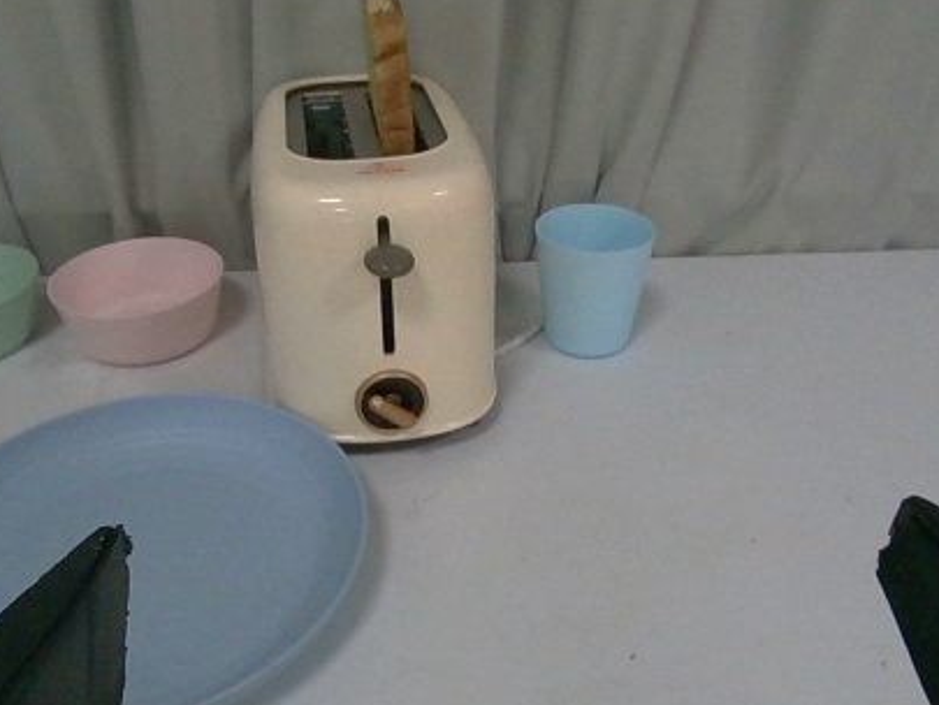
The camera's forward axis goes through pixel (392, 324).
Query: Position of the cream toaster w.r.t. the fingertips, camera axes x right, y down, z forward, in inches.
Result: -0.7, -2.5, 14.3
